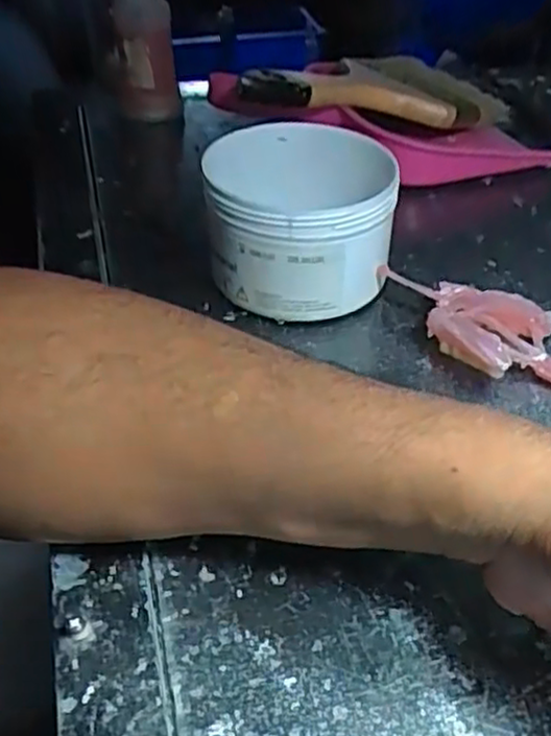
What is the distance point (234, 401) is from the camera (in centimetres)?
22.3

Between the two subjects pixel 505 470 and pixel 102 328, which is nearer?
pixel 505 470

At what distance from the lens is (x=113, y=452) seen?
229 millimetres

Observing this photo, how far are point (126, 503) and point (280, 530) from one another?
4.9cm

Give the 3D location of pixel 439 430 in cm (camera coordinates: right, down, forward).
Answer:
(4.5, 1.7, 20.3)

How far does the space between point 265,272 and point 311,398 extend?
0.144 meters

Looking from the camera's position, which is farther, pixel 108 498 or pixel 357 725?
pixel 108 498

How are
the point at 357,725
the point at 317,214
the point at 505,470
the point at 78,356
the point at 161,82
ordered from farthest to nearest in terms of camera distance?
the point at 161,82
the point at 317,214
the point at 78,356
the point at 357,725
the point at 505,470

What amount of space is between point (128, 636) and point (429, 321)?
190 mm

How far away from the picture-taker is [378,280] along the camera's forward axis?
37.2 centimetres

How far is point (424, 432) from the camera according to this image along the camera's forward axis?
0.664ft

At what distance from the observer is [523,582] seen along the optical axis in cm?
20.3

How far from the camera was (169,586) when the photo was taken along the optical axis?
0.255 meters

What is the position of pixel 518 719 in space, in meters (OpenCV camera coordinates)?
(0.073, 0.106, 0.213)

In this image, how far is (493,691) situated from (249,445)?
0.108 metres

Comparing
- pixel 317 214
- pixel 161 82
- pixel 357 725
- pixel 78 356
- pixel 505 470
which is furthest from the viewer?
pixel 161 82

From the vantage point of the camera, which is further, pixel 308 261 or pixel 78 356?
pixel 308 261

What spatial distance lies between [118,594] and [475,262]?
26.6 centimetres

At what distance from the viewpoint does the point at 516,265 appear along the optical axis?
0.407 meters

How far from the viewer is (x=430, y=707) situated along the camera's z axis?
0.217 metres

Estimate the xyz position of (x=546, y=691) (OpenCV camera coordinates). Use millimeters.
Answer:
(85, 101, 220)

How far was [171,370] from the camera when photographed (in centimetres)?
23.4

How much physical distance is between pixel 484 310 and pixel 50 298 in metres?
0.197
